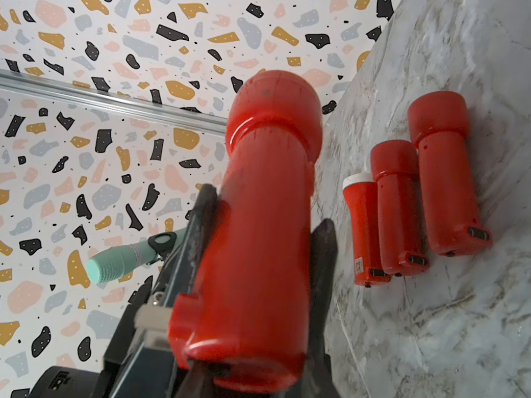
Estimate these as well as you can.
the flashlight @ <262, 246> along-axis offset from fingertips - 2 centimeters
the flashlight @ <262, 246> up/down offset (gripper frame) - 3 centimeters up
